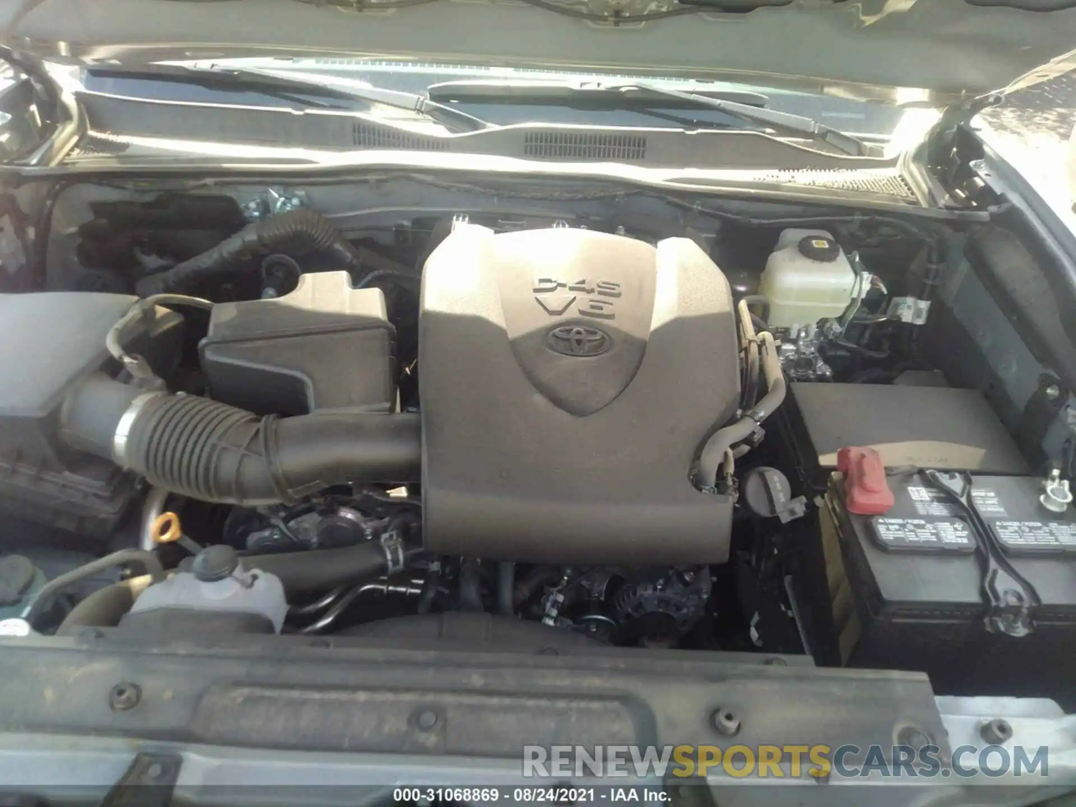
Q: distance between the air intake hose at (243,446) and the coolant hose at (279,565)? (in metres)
0.15 m
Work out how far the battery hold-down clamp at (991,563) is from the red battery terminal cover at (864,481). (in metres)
0.16 m
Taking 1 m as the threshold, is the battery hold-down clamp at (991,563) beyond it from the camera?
yes
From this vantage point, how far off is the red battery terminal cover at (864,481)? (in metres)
1.23 m
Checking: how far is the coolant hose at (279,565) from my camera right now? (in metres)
1.25 m
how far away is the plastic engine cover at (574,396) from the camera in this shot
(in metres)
1.22 m
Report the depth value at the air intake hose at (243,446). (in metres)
1.18 m
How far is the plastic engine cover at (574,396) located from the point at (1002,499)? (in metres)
0.51 m
